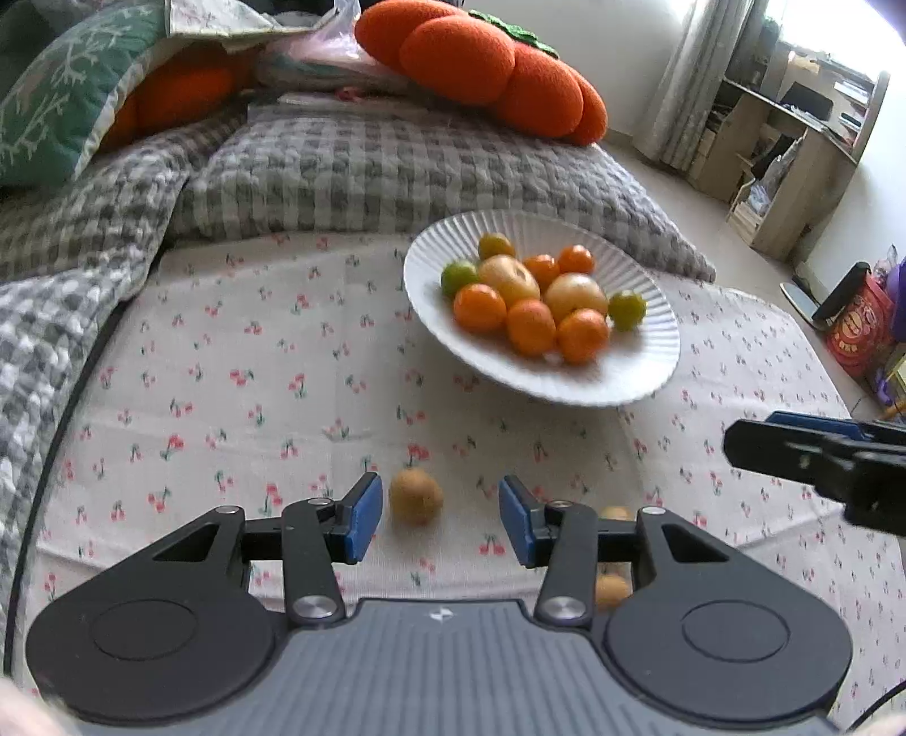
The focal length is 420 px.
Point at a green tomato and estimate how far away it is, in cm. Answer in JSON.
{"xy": [457, 274], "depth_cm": 28.3}
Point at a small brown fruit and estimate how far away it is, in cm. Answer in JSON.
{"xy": [417, 496], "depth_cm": 20.9}
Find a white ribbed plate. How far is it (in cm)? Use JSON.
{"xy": [637, 364], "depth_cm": 27.6}
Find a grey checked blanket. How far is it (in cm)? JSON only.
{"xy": [338, 167], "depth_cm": 34.4}
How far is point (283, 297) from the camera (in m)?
0.31
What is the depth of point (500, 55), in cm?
35.7
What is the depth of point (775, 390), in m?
0.34
